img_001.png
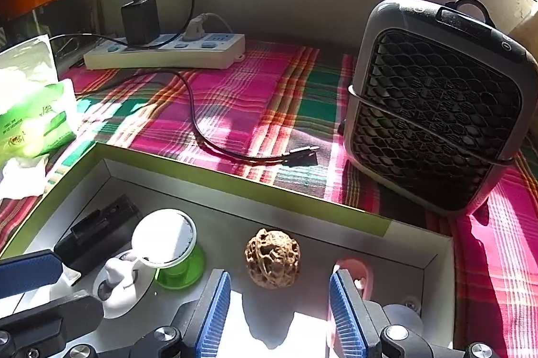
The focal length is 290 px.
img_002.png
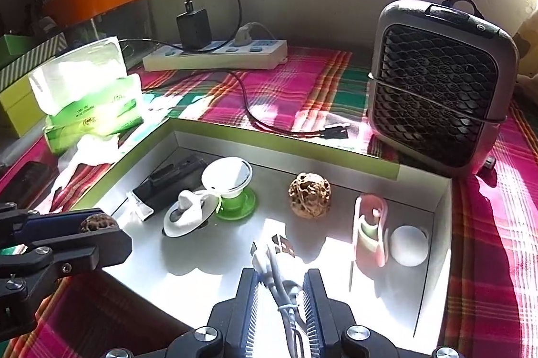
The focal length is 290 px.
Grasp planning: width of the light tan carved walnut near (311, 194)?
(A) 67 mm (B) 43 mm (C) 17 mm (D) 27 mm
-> (D) 27 mm
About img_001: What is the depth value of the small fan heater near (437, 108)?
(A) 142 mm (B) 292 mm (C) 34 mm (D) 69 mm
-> (A) 142 mm
